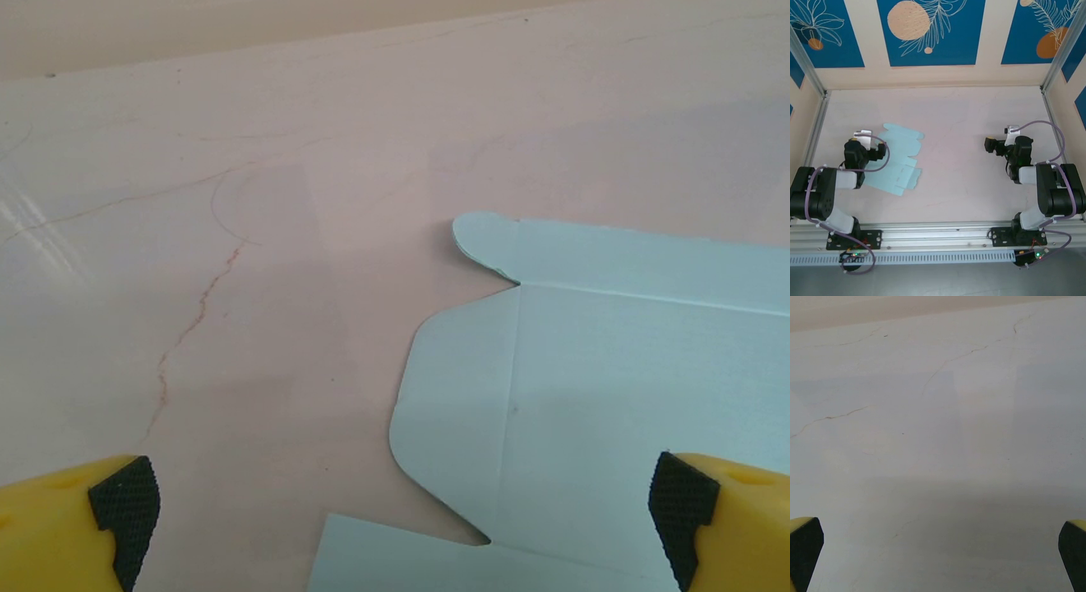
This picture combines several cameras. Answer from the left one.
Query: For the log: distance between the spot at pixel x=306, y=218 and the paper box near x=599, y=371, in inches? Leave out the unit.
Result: 5.9
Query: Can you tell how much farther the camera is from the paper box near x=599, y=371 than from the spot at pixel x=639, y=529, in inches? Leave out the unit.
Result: 1.3
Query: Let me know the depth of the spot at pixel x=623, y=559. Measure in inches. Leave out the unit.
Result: 5.6
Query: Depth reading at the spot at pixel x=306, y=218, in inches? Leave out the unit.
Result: 9.7
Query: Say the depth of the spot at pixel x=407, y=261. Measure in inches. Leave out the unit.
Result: 8.8
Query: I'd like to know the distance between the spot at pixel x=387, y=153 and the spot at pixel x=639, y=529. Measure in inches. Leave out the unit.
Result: 8.3
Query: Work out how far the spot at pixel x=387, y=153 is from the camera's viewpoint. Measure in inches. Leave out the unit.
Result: 10.8
